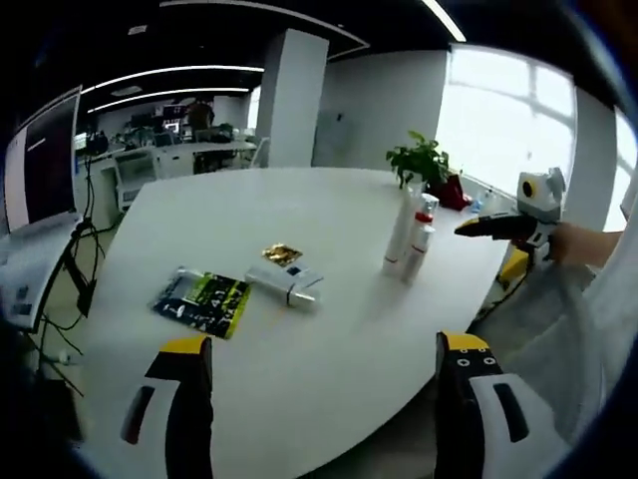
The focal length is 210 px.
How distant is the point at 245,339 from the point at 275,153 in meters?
2.957

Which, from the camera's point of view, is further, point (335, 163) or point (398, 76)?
point (335, 163)

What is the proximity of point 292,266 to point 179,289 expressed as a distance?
217 millimetres

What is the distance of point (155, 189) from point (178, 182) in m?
0.133

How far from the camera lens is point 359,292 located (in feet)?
1.198

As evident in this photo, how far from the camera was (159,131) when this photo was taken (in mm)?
2910

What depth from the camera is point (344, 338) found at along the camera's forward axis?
0.274 metres

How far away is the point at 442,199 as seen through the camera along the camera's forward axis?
3.455 ft

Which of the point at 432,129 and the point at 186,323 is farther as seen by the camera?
the point at 432,129

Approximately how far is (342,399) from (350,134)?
354.7cm

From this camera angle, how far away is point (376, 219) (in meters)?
0.688

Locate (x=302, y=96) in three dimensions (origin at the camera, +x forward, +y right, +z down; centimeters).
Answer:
(254.0, -30.3, -206.8)

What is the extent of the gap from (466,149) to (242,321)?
271.7 cm

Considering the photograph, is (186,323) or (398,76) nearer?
(186,323)

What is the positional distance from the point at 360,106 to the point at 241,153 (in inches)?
81.96

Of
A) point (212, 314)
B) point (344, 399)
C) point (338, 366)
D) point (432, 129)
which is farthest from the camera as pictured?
point (432, 129)

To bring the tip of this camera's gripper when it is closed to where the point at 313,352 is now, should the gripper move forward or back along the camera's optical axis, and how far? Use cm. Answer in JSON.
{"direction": "forward", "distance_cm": 12.4}

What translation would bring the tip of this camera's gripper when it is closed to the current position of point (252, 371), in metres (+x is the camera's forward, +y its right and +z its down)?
(0.085, -0.083, 0.108)

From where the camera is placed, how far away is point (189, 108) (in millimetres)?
3020

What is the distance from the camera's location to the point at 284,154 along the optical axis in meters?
2.891

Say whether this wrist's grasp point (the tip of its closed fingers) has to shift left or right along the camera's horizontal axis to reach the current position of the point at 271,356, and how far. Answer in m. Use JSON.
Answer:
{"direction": "left", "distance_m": 0.063}

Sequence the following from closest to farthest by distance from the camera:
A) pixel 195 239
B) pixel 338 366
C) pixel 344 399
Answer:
1. pixel 344 399
2. pixel 338 366
3. pixel 195 239

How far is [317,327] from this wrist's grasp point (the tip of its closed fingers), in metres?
0.180

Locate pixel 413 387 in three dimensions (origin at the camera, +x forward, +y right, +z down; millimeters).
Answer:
(206, 116, 191)

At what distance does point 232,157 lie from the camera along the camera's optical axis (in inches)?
120.35

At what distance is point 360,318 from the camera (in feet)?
1.019

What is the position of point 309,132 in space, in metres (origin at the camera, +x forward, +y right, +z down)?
(2.926, -0.213, -1.634)
